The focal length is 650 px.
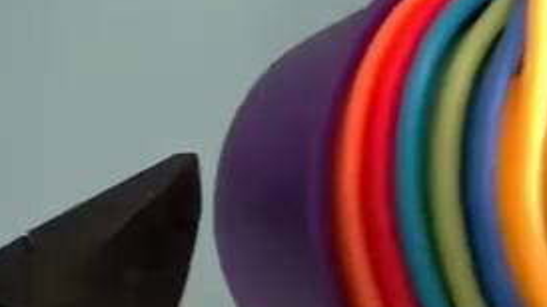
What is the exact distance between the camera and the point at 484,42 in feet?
0.26

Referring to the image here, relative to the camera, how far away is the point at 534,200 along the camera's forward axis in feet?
0.23

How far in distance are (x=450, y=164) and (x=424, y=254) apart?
0.035 ft

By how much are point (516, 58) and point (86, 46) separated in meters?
0.30

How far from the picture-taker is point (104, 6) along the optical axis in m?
0.35

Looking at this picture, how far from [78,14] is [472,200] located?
309mm

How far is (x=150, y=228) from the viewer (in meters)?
0.09

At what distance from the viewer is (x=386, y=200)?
7.8cm

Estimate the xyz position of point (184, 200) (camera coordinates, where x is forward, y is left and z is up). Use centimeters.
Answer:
(10.2, 1.3, -0.7)

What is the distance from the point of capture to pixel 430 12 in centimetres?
8.4

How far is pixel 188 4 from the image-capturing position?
35.8cm

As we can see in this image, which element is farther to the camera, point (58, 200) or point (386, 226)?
point (58, 200)

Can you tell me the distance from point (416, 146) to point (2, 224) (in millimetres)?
280

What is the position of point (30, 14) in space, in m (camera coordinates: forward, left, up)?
(0.341, 0.121, 0.071)

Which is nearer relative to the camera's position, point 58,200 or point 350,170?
point 350,170

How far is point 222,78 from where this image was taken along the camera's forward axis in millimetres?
352

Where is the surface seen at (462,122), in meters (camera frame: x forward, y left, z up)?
(0.075, -0.022, 0.004)

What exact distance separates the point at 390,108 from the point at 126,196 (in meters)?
0.04

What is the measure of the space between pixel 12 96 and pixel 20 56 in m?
0.02

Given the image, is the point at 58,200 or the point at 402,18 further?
the point at 58,200

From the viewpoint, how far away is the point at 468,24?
8.2cm
